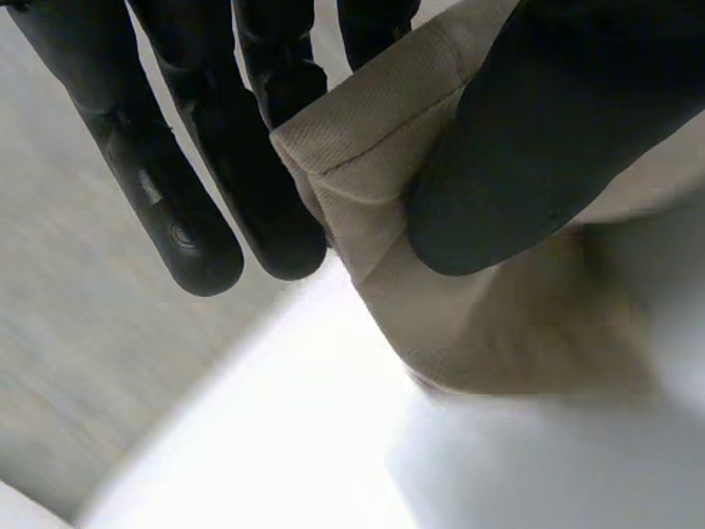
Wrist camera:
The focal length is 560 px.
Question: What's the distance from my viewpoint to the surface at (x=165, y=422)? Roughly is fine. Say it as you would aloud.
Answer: Sixty-two centimetres

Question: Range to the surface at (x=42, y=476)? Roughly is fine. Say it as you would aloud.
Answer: Sixty centimetres

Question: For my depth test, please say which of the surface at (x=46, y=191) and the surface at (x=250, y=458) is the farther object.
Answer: The surface at (x=46, y=191)

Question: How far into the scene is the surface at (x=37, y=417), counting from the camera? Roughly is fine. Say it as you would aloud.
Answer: Fifty-nine centimetres

